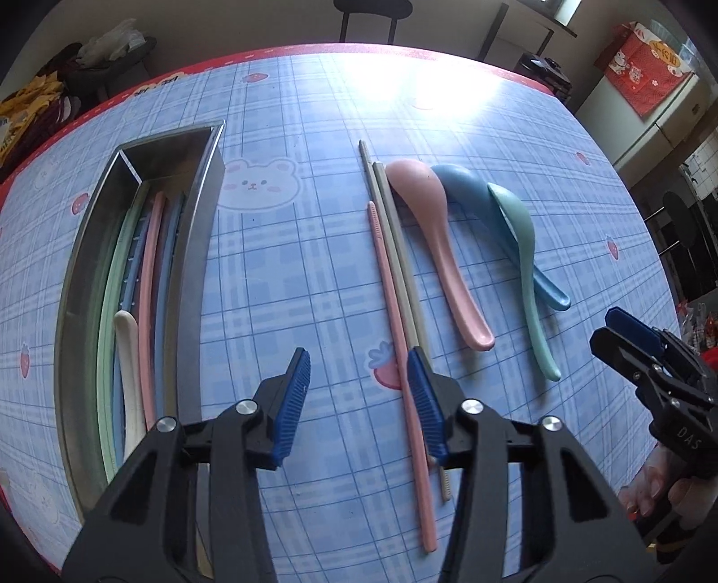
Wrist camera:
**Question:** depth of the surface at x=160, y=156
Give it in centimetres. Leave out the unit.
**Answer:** 14.5

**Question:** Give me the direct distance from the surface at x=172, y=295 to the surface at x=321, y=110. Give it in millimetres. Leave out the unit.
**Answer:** 201

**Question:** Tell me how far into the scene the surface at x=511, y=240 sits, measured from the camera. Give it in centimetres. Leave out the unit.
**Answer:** 17.3

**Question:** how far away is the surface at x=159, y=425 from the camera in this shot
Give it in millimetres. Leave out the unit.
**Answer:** 61

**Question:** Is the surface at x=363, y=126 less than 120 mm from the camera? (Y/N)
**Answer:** N

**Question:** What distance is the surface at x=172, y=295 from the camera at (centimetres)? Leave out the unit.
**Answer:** 10.1

